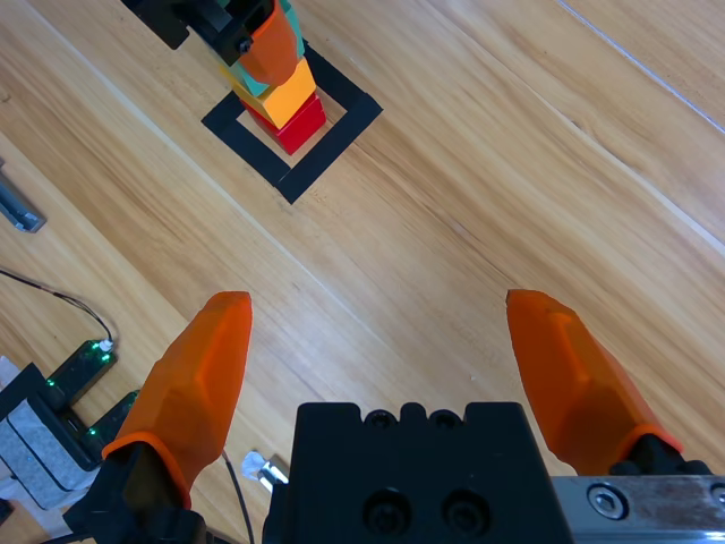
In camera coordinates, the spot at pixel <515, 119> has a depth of 13.2 inches.
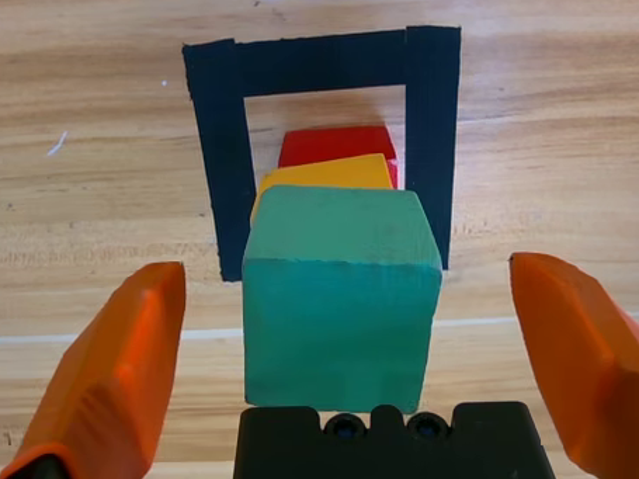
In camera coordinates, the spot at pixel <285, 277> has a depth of 4.4 inches.
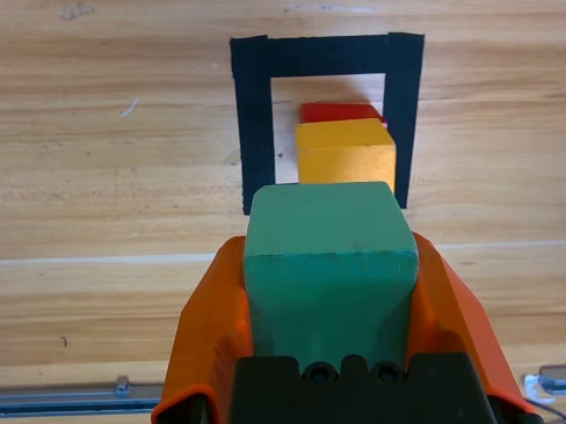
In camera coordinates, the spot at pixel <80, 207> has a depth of 11.1 inches.
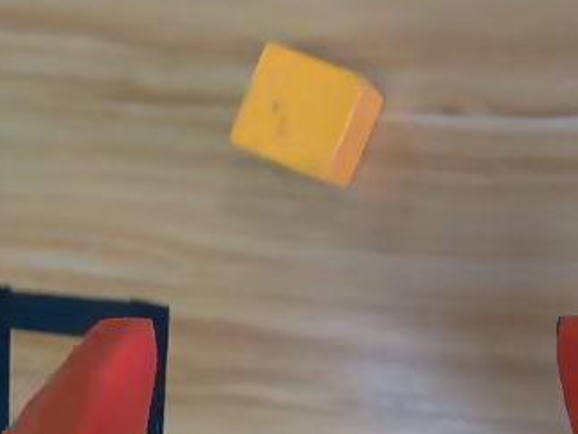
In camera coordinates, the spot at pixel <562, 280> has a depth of 10.4 inches.
